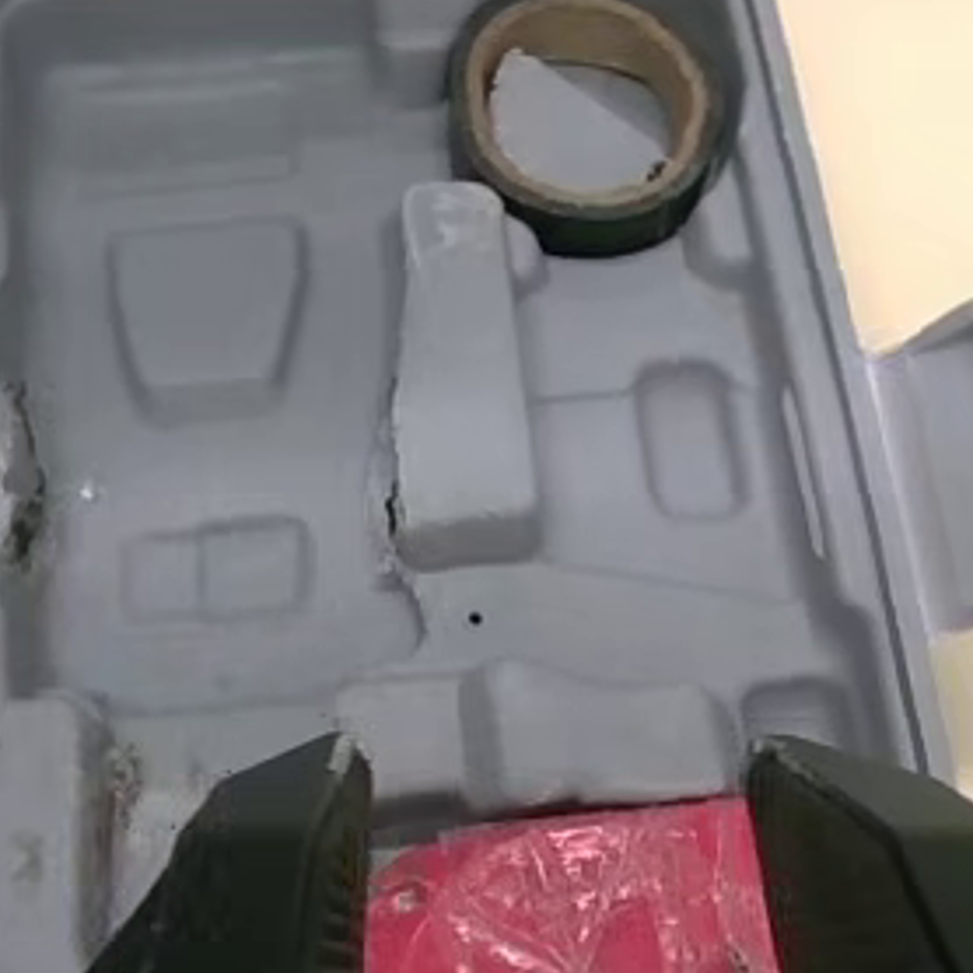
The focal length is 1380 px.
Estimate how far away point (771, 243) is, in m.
0.189
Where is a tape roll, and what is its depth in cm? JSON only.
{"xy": [575, 29], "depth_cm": 20.2}
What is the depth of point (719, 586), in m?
0.185
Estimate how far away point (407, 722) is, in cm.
17.1
